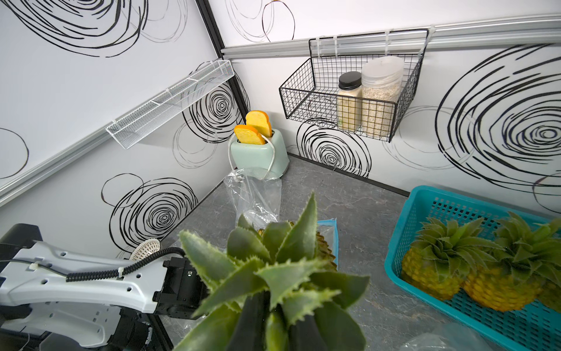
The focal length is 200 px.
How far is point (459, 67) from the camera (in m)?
0.389
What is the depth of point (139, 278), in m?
0.293
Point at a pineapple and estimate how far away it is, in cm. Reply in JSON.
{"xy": [445, 252], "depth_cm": 33.9}
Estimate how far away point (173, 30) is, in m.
0.652
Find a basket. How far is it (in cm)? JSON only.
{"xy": [149, 246], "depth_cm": 69.2}
